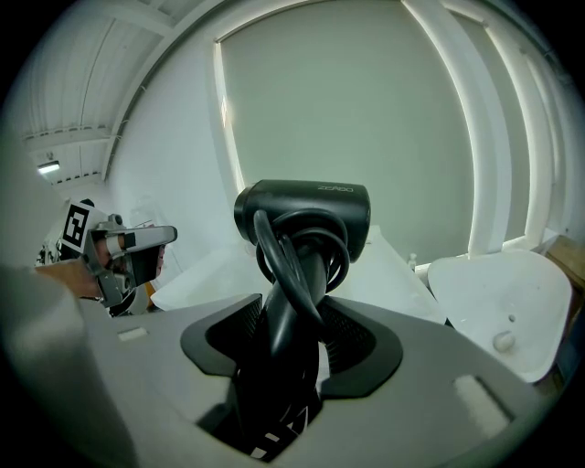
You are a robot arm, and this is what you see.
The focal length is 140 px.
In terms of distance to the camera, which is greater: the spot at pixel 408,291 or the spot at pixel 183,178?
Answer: The spot at pixel 183,178
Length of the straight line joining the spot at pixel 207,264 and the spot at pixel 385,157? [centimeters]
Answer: 110.6 cm
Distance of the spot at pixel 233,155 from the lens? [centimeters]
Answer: 76.9 cm
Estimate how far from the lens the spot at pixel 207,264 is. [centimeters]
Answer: 66.2 cm
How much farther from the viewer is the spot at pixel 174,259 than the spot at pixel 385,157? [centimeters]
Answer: 49.9 cm
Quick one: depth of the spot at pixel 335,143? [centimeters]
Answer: 64.1 cm
